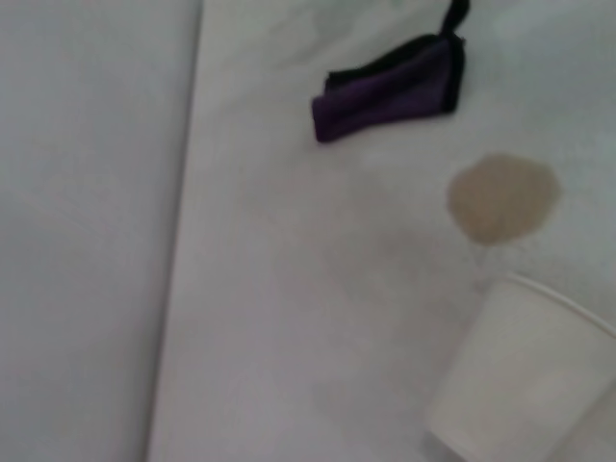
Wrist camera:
The spot at column 542, row 88 sits 40.0 centimeters from the camera.
The camera is separated from the spot at column 203, row 300 by 50.9 centimeters.
The z-distance from the camera to the folded purple rag at column 390, row 91 is 45.2 centimeters.
In camera coordinates, the spot at column 264, row 392 has a depth of 44.0 centimeters.
